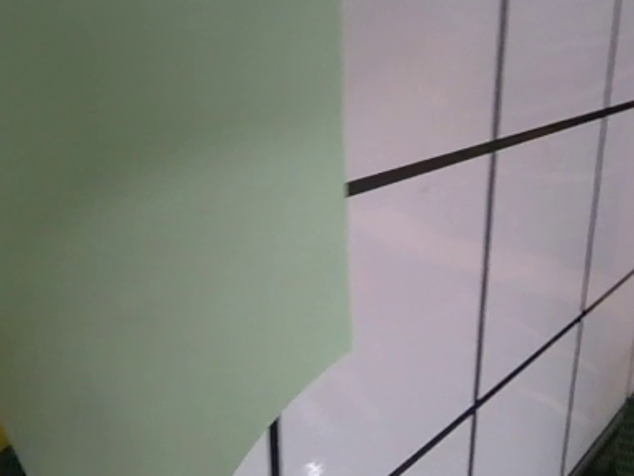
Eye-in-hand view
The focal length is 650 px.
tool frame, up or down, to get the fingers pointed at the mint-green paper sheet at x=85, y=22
Shift up.
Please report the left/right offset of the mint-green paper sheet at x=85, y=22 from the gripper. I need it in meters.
Maybe 0.044 m to the left.
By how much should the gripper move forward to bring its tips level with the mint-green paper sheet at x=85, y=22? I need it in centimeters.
3.6 cm ahead.
